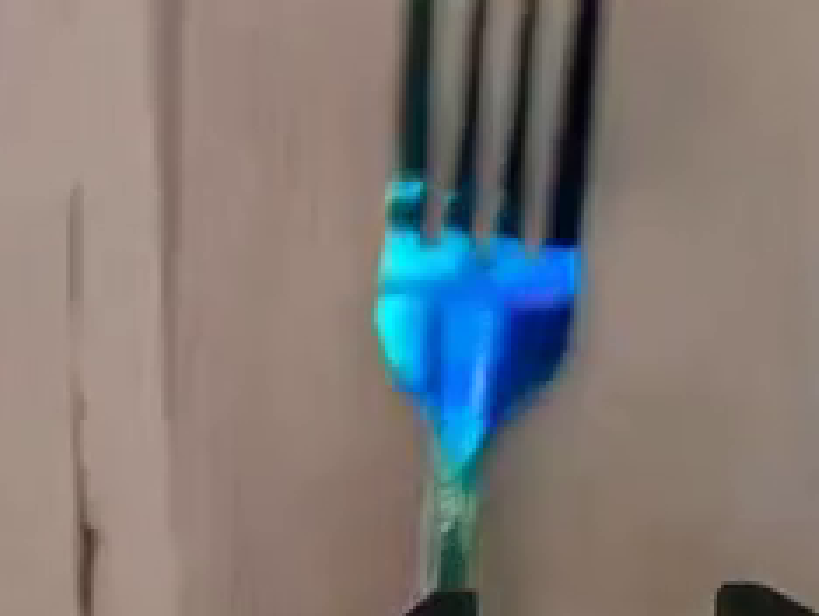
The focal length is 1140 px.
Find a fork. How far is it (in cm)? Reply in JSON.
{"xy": [477, 292], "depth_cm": 13.9}
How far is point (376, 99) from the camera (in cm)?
14.4
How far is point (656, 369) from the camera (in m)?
0.142
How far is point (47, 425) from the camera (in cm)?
14.2
